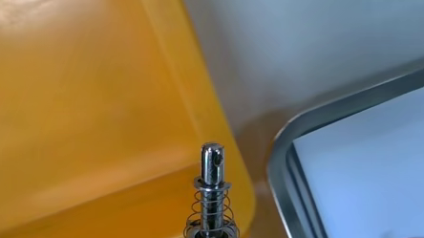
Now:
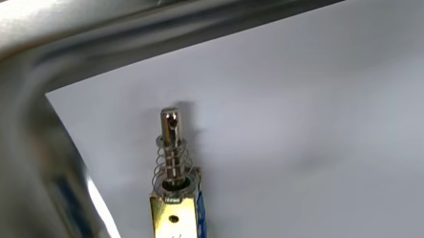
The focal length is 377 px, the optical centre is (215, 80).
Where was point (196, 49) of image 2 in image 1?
[351, 116]
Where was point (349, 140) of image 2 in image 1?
[420, 149]
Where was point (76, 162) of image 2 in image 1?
[299, 170]
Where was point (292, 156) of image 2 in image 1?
[394, 158]
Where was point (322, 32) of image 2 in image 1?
[404, 104]
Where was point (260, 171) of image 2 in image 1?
[380, 167]
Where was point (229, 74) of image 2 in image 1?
[365, 125]
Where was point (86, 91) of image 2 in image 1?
[305, 138]
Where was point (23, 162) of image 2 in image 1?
[287, 170]
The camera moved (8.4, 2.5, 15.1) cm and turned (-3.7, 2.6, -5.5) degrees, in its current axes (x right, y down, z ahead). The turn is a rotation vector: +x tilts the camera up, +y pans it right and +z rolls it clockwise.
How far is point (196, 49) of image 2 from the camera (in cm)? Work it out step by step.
In image 1: (351, 116)
Lens distortion: small
Without the rotation = (351, 116) rotated by (3.7, -2.6, 5.5) degrees = (329, 103)
Disparity in x = 329 - 196 = 133 px
Pixels from centre = 329 - 215 = 114 px
Depth = (focal length * move right - pixels from centre * move ahead) / disparity = (377 * 8.4 - 114 * 15.1) / 133 = (3166.8 - 1721.4) / 133 = 1445.4 / 133 = 10.9 cm
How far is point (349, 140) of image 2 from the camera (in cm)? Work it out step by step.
In image 1: (420, 149)
Lens distortion: small
Without the rotation = (420, 149) rotated by (3.7, -2.6, 5.5) degrees = (390, 141)
Disparity in x = 390 - 349 = 41 px
Pixels from centre = 390 - 215 = 175 px
Depth = (focal length * move right - pixels from centre * move ahead) / disparity = (377 * 8.4 - 175 * 15.1) / 41 = (3166.8 - 2642.5) / 41 = 524.3 / 41 = 12.8 cm
